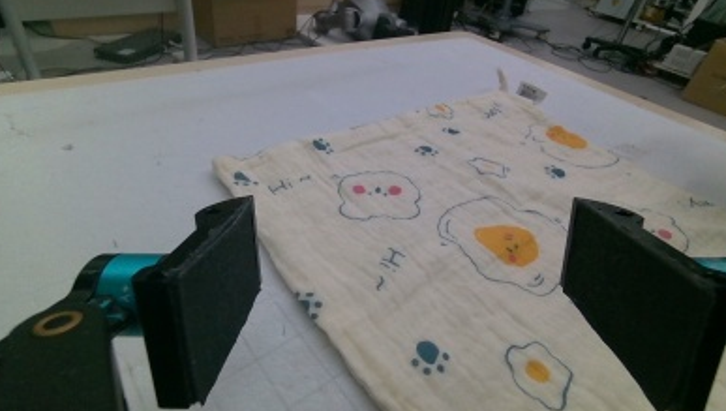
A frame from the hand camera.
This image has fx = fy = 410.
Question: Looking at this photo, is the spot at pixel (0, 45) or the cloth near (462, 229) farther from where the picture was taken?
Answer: the spot at pixel (0, 45)

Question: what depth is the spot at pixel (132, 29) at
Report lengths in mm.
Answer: roughly 2123 millimeters

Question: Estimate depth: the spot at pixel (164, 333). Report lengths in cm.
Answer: roughly 6.5 centimeters

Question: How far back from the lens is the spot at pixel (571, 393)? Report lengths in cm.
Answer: roughly 16.3 centimeters

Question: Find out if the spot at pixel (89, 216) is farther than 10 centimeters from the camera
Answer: yep

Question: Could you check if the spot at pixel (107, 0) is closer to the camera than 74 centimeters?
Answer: nope

